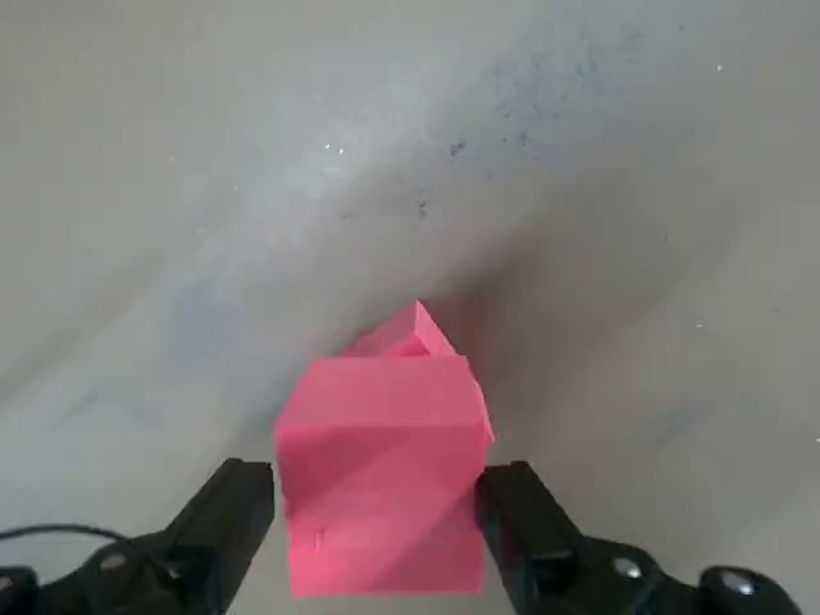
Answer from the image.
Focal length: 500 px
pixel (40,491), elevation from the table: 0.0 cm.
